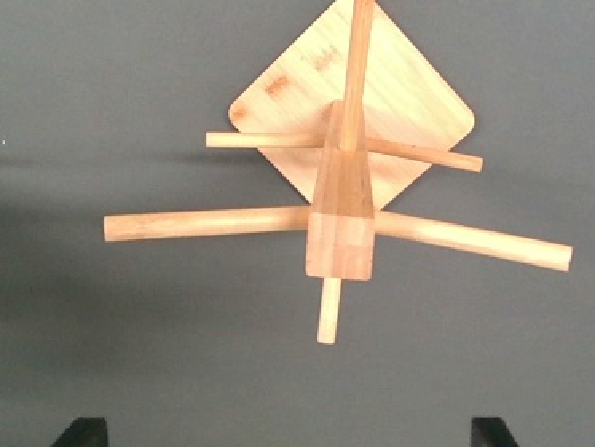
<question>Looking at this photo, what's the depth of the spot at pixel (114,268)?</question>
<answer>0.613 meters</answer>
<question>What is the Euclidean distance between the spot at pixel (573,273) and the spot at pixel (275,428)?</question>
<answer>0.339 meters</answer>
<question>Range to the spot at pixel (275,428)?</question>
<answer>0.650 meters</answer>
